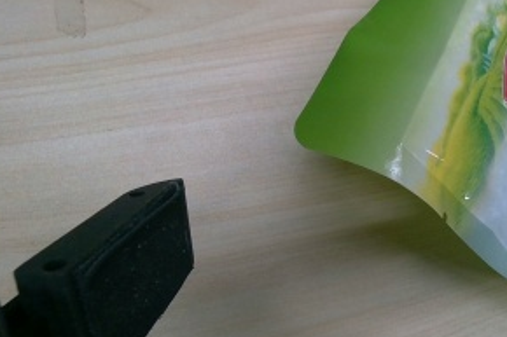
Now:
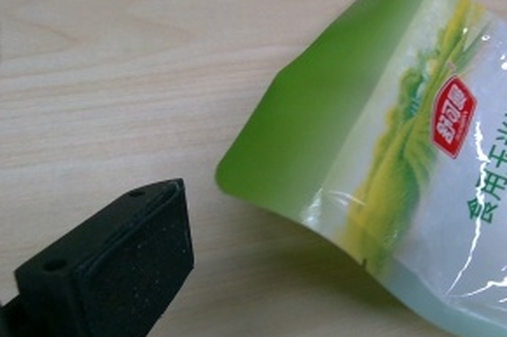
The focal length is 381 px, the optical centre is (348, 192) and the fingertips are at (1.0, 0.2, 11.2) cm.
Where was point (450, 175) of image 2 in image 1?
out of view
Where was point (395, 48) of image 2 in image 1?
[465, 2]
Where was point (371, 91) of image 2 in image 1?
[443, 47]
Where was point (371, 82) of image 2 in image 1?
[443, 38]
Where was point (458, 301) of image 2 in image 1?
out of view
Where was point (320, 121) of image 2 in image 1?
[392, 79]
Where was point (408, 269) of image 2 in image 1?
[484, 226]
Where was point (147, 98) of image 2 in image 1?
[218, 64]
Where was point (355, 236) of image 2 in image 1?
[435, 190]
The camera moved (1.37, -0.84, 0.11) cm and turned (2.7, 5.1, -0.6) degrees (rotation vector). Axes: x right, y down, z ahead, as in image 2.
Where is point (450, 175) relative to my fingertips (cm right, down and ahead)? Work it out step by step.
In image 1: out of view, so can't triangulate
Depth ≈ 15.0 cm
Right of the camera = (x − centre x) × depth / focal length = (450 − 348) × 15.0 / 381 = 4.0 cm
Down from the camera = (y − centre y) × depth / focal length = (175 − 192) × 15.0 / 381 = -0.7 cm
From the fingertips = (right, down, depth) − fingertips = (4.0, -0.7, 15.0) − (1.0, 0.2, 11.2) = (3.0, -0.9, 3.8) cm
Between the fingers? no
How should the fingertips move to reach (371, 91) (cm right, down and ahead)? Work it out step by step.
In image 1: (443, 47)
Lens distortion: small
Without the rotation = (443, 47) rotated by (-2.7, -5.1, 0.6) degrees = (408, 70)
Disparity in x = 408 − 371 = 37 px
Pixels from centre = 408 − 348 = 60 px
Depth = (focal length × move right − pixels from centre × move ahead) / disparity = (381 × 1.37 − 60 × 0.11) / 37 = (521.97 − 6.6) / 37 = 515.37 / 37 = 13.9 cm
Right of the camera = (x − centre x) × depth / focal length = (371 − 348) × 13.9 / 381 = 0.8 cm
Down from the camera = (y − centre y) × depth / focal length = (91 − 192) × 13.9 / 381 = -3.7 cm
From the fingertips = (right, down, depth) − fingertips = (0.8, -3.7, 13.9) − (1.0, 0.2, 11.2) = (-0.2, -3.9, 2.7) cm
Between the fingers? no
